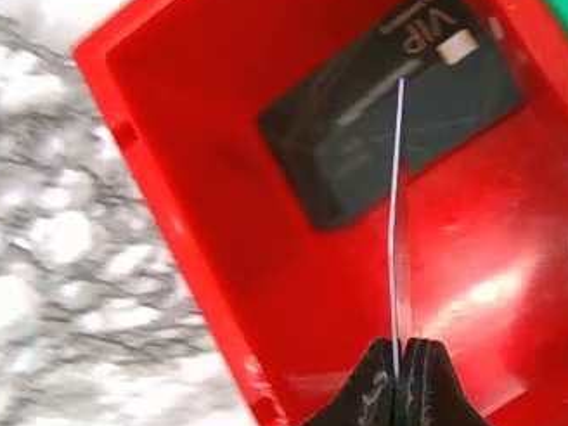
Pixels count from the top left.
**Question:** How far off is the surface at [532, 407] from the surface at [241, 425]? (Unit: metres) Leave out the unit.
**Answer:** 0.126

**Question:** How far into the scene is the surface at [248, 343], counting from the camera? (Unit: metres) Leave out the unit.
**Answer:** 0.199

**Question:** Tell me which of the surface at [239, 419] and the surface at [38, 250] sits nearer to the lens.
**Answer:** surface at [239, 419]

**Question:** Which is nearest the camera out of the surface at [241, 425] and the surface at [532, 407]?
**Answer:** surface at [532, 407]

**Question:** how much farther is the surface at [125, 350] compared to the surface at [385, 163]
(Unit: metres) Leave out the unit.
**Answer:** 0.051

